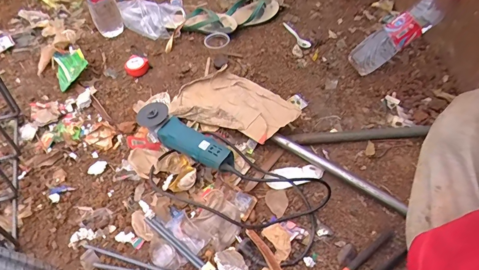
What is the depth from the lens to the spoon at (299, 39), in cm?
110.0
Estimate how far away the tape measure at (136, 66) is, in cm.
98.1
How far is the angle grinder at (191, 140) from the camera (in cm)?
78.2
